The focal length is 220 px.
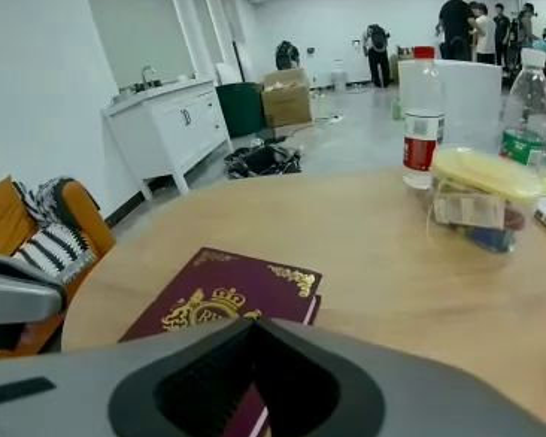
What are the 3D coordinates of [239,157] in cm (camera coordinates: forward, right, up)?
(173.8, -26.6, 49.0)

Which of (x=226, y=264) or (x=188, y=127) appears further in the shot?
(x=188, y=127)

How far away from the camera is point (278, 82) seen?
2713 millimetres

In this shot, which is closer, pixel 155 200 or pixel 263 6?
pixel 155 200

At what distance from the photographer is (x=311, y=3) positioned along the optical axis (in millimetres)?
3804

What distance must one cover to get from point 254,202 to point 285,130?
7.860 feet

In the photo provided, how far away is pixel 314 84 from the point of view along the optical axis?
491.6 centimetres

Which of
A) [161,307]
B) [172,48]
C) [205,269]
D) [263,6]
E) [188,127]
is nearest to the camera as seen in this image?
[161,307]

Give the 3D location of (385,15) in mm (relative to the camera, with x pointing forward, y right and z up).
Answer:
(3591, 2533, 4341)

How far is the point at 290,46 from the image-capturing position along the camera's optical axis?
3.949m

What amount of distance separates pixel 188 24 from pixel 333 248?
3.682 metres

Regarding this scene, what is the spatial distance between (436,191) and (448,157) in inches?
1.91

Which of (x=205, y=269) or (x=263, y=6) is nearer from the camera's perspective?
(x=205, y=269)

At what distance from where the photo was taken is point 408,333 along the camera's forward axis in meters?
0.185

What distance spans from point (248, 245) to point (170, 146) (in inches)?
57.51

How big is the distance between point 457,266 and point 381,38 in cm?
504.6

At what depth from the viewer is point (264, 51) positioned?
4.581 m

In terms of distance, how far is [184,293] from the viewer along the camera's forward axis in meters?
0.218

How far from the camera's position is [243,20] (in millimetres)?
3725

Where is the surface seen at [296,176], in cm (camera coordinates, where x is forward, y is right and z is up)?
(49.2, 5.2, 9.2)

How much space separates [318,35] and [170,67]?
12.501 ft

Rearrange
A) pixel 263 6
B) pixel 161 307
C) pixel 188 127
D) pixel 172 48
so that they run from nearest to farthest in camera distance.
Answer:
pixel 161 307 < pixel 188 127 < pixel 172 48 < pixel 263 6

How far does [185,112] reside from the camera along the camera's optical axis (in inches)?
63.88
